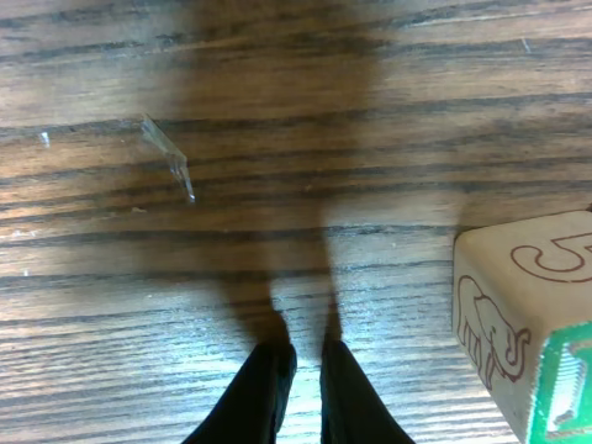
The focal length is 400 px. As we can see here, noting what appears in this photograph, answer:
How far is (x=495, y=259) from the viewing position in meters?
0.076

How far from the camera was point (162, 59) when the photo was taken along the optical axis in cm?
6.6

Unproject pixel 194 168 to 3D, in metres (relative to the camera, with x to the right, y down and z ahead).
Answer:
(-0.019, -0.010, 0.075)

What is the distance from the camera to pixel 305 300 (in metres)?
0.090

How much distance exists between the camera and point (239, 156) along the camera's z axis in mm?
74

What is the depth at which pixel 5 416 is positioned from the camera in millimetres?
99

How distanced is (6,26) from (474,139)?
8.2 cm

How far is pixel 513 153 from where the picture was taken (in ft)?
0.257

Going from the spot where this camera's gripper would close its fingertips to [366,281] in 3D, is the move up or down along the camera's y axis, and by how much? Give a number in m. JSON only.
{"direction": "up", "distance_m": 0.021}

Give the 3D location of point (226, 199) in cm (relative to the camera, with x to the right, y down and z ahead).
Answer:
(-1.4, -0.4, 7.8)

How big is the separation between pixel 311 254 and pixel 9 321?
0.223 ft

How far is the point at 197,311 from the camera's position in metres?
0.089

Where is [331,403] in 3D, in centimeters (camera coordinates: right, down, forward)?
(0.6, 3.2, 7.0)

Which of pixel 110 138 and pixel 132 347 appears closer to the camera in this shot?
pixel 110 138

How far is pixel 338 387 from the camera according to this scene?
7.3cm

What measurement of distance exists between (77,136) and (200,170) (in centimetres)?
2.2

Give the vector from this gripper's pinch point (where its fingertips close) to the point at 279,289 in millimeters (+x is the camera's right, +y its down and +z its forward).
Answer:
(-1, -19, -7)

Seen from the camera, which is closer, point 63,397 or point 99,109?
point 99,109

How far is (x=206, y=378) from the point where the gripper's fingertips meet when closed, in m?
0.020

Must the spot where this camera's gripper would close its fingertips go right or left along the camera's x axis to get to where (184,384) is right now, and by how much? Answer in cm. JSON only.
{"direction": "left", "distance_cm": 2.5}

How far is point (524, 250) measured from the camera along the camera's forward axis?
76mm

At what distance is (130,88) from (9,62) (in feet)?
0.063

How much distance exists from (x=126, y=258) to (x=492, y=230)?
76mm
